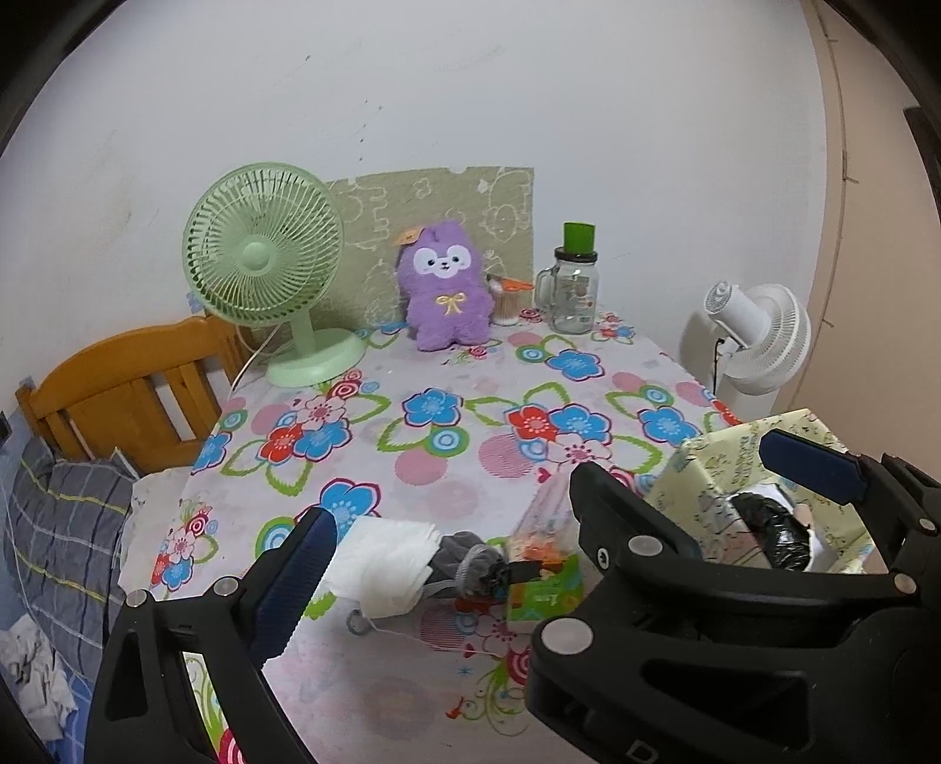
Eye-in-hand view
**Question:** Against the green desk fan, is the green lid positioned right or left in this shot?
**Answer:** right

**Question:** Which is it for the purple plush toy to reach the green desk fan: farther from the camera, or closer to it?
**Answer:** closer

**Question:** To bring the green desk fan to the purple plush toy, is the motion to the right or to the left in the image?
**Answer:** right

